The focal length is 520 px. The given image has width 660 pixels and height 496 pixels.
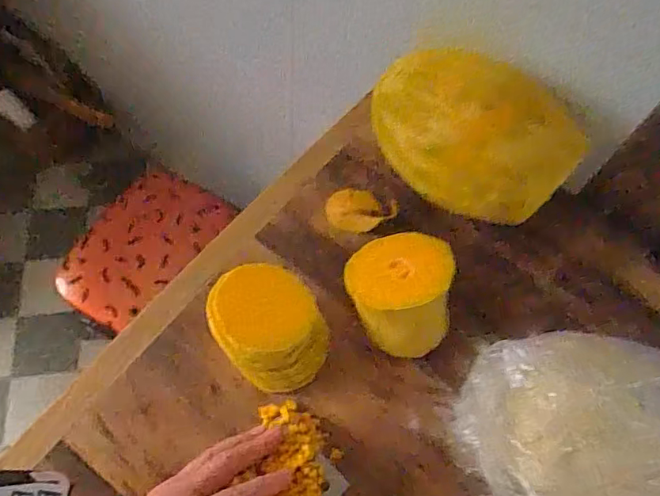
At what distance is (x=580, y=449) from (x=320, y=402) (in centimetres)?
20.8

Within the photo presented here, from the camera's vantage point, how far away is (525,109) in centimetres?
43.4

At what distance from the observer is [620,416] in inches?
15.23

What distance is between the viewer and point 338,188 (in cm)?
55.4

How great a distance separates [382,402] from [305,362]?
3.18 inches

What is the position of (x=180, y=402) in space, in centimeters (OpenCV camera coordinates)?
(-13.1, 13.5, 45.3)

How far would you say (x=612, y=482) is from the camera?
0.380 metres

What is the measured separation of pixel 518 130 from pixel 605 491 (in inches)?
11.26

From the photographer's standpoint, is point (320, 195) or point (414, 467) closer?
point (414, 467)

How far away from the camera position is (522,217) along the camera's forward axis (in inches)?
18.99

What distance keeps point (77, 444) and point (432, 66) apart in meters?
0.441

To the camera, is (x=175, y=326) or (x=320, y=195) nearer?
(x=175, y=326)

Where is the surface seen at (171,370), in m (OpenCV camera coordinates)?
(-0.142, 0.109, 0.465)

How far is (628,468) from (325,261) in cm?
30.1

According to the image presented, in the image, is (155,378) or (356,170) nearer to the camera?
(155,378)

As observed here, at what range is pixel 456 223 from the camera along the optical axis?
52.8cm

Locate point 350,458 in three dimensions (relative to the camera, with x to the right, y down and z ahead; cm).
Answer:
(1.8, 18.0, 44.4)

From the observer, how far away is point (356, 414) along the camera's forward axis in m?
0.461

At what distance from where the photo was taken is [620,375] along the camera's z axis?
0.404 m

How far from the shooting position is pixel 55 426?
0.434 m

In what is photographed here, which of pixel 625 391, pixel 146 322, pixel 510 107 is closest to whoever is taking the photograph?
pixel 625 391

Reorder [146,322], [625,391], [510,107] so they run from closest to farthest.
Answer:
[625,391] → [510,107] → [146,322]

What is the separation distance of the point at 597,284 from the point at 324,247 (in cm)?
28.7
